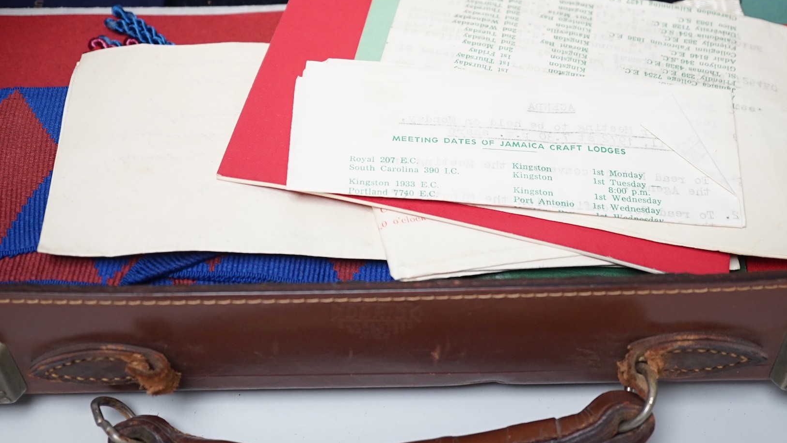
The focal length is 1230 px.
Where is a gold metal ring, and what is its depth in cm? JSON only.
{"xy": [647, 401], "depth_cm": 35.9}
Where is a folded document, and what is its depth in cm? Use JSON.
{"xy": [517, 142], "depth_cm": 38.7}
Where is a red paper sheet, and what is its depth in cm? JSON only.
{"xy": [338, 37], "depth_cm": 41.8}
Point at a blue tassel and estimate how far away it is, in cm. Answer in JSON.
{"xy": [134, 27], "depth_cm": 43.2}
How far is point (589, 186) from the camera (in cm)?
38.0
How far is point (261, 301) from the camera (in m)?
0.350
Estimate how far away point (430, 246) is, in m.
0.373
